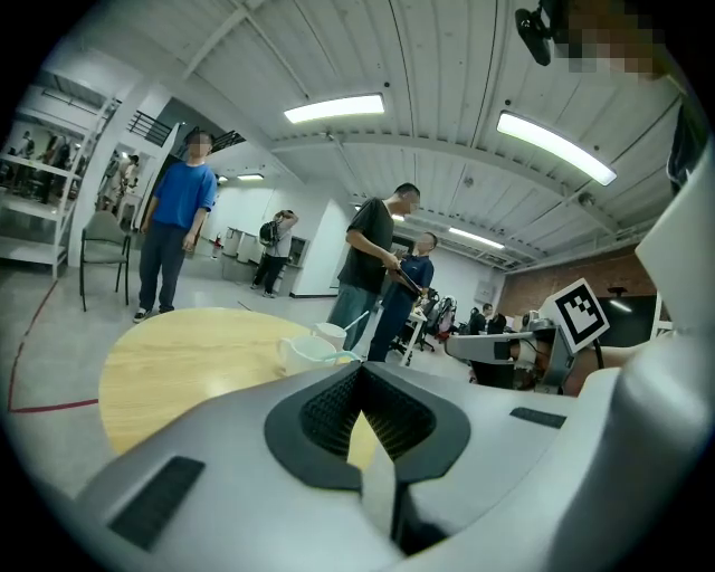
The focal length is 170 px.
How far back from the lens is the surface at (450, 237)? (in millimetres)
4265mm
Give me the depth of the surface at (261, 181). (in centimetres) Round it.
439cm
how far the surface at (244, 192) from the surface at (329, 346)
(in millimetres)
6443mm
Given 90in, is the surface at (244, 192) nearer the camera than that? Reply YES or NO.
NO
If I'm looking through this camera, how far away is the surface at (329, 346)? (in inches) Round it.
15in
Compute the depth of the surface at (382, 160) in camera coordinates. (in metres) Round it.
2.58m
